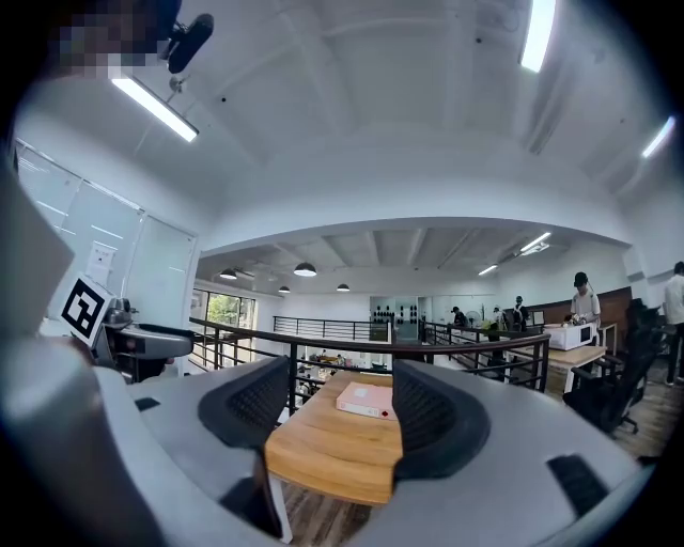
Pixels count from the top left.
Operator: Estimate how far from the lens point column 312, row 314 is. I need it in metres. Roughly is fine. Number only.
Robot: 7.7
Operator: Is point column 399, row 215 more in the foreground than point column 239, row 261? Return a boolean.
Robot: True
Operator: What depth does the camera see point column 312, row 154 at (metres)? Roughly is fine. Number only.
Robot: 2.0
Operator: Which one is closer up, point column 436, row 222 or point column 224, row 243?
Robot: point column 436, row 222
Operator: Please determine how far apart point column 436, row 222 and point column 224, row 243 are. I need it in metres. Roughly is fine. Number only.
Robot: 2.8
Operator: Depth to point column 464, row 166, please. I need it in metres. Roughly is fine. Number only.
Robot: 1.3
